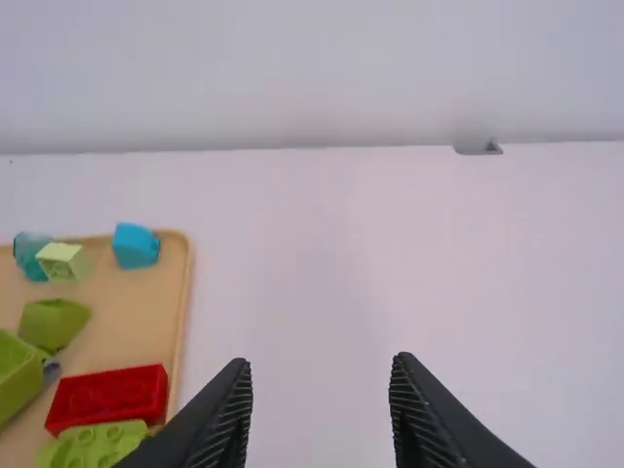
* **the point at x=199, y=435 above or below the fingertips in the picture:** Below
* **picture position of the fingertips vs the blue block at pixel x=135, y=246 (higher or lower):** Lower
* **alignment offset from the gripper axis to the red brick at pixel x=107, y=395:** Left by 13.4 cm / down by 12.1 cm
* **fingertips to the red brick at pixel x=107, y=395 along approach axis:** 9.9 cm
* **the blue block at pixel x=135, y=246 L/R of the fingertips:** Left
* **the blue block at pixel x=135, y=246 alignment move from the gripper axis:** Left by 16.7 cm / down by 8.4 cm
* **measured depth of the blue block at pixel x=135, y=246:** 34.0 cm
